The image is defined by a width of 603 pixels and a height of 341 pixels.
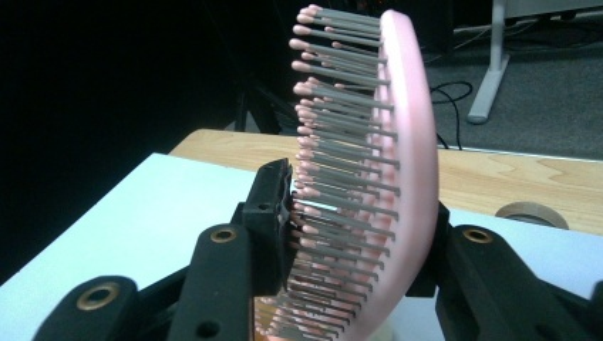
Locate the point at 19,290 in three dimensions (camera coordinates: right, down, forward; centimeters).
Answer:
(-35.4, 15.2, 38.7)

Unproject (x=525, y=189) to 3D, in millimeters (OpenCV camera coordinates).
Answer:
(202, 18, 276)

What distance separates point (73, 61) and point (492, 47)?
159.4cm

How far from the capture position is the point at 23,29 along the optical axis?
34.11 inches

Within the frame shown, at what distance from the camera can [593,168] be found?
271 mm

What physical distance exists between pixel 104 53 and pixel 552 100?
165.0cm

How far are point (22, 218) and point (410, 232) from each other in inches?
46.97

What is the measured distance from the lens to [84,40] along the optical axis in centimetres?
99.5

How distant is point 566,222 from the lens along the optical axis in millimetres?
244

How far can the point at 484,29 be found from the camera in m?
1.617

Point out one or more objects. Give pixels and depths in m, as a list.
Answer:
- hairbrush (401,142): 0.063 m

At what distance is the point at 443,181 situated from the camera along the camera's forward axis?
31.1 centimetres

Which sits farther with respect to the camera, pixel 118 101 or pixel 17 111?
pixel 118 101

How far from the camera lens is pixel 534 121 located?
1135mm

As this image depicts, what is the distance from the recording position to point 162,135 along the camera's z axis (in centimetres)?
126.6

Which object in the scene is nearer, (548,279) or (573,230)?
(548,279)

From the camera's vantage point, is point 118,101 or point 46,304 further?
point 118,101

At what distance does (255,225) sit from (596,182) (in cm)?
31.9
